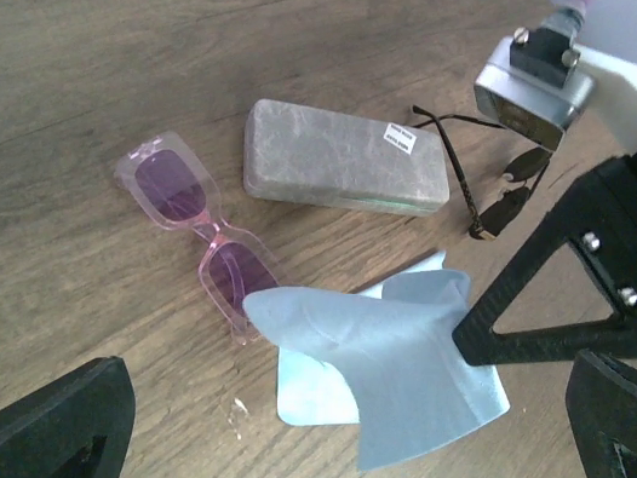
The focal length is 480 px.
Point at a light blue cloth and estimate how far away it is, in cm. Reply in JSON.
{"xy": [419, 397], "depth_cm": 19.5}
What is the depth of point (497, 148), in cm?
48.3
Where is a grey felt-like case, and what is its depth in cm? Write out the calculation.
Location: (309, 155)
Edges: (341, 206), (353, 116)
Apparent size = √((353 − 341)² + (206 − 116)²) = 91 px
Actual size ≈ 7.0 cm
Depth = focal length × actual size ÷ apparent size = 480 × 7.0 ÷ 91 = 36.9 cm
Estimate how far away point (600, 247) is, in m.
0.159
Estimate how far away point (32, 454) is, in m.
0.067
